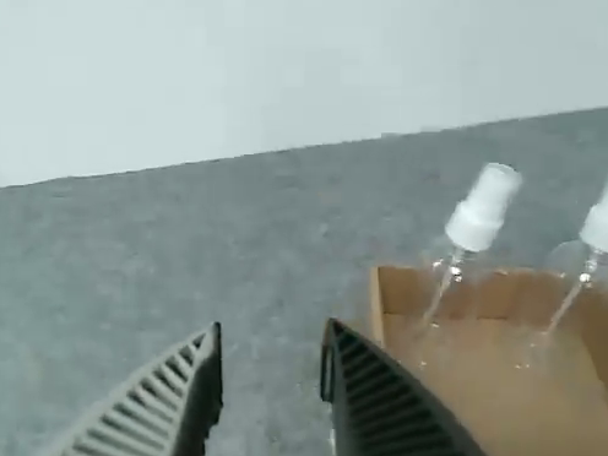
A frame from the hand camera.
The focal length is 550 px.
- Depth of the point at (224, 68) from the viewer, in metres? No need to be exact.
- 0.47 metres
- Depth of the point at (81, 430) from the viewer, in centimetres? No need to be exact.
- 9 centimetres
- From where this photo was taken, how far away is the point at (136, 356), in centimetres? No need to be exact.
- 35 centimetres
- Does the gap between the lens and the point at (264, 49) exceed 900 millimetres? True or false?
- False
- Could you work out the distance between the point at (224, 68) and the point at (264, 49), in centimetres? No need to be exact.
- 4 centimetres
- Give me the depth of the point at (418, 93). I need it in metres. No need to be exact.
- 0.53 metres
